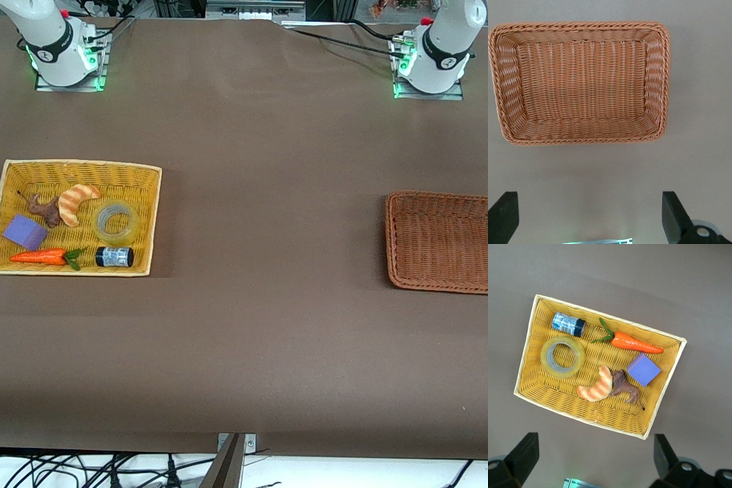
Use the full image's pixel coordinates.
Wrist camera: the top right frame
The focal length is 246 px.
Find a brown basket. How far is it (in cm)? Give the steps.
Location: (579, 26)
Endpoints: (494, 84), (669, 80)
Size in the image = sqrt((669 - 494)**2 + (84 - 80)**2) = 175 px
Actual size ~ 34.3 cm
Depth = focal length * actual size / size in the image = 246 * 34.3 / 175 = 48.2 cm
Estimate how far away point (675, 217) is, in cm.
11.8
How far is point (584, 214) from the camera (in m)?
0.64
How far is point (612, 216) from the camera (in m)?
0.65
